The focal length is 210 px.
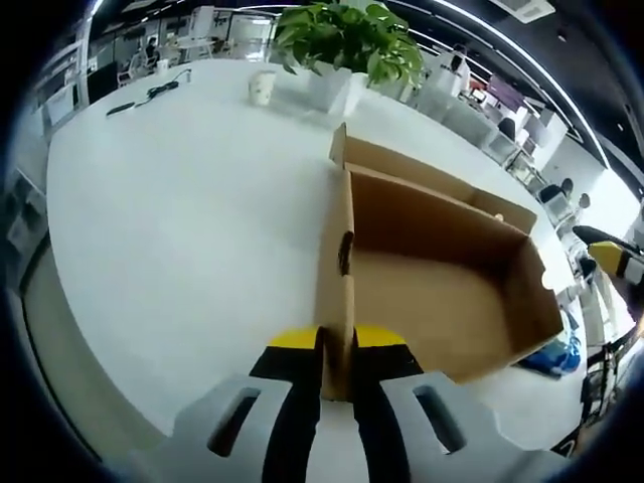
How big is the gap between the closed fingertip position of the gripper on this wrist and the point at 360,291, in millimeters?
69

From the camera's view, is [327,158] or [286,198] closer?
[286,198]

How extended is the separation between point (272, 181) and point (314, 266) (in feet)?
0.426

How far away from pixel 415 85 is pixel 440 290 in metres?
0.504

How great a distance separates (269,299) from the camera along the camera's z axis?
0.173m

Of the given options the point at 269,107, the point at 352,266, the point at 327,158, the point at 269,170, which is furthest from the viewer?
the point at 269,107

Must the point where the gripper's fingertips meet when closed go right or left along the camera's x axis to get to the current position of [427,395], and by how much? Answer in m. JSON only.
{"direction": "right", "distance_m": 0.036}

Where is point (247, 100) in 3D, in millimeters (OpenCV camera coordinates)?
(-213, -338, 432)

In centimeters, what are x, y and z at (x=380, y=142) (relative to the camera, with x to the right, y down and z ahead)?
(10.9, -20.1, 43.0)

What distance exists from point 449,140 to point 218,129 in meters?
0.765

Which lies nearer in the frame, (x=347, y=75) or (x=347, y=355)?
(x=347, y=355)

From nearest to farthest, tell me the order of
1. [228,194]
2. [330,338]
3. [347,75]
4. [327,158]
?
[330,338] < [228,194] < [327,158] < [347,75]

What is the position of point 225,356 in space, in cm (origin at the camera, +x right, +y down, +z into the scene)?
(-8.2, 9.6, 13.2)

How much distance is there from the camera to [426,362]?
15.2 cm

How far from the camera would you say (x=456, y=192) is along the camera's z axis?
0.338 metres

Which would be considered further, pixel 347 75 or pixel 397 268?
pixel 347 75

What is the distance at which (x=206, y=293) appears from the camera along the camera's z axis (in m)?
0.158

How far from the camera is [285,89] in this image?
549mm

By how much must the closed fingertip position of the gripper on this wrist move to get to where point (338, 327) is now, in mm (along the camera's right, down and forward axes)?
(6, -3, -24)

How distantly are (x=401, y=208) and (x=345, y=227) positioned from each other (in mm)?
85

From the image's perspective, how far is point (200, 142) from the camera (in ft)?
0.933

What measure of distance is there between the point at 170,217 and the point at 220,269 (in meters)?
0.095

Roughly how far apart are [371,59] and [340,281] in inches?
15.11

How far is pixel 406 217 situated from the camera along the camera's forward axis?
194 millimetres

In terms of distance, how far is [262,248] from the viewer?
0.202 meters

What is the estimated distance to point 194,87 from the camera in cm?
47.1

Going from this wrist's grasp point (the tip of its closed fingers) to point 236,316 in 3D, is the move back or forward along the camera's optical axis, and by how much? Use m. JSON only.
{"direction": "forward", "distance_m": 0.031}
